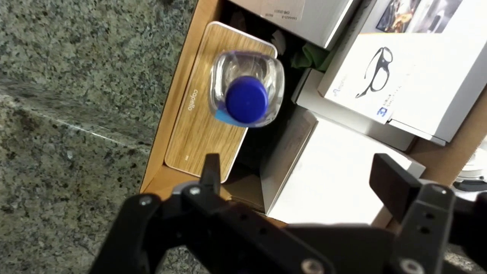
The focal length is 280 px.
The blue cap at (x=245, y=100) — how wide is it in reality (mm)? Reply in plain English.
Maybe 28 mm.
Estimate the distance between the camera and the blue cap at (x=245, y=100). (in mm) Reply in plain English.
About 185 mm from the camera.
